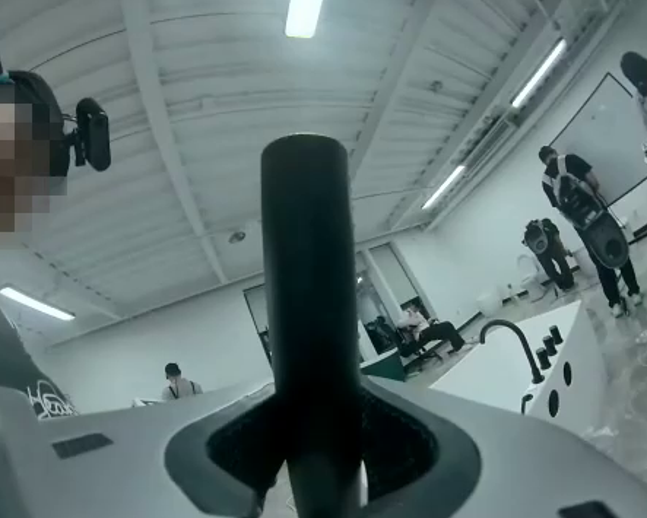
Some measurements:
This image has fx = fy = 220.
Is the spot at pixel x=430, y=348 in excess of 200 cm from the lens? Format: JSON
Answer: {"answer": true}
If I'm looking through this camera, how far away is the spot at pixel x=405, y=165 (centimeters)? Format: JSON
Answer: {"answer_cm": 305}
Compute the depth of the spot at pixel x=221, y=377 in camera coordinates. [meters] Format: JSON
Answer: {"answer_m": 2.91}
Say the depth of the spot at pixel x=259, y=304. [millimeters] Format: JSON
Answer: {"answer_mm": 3645}
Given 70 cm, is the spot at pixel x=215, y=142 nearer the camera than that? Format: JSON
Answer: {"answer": false}
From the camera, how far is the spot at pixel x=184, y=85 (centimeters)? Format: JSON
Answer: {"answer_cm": 111}
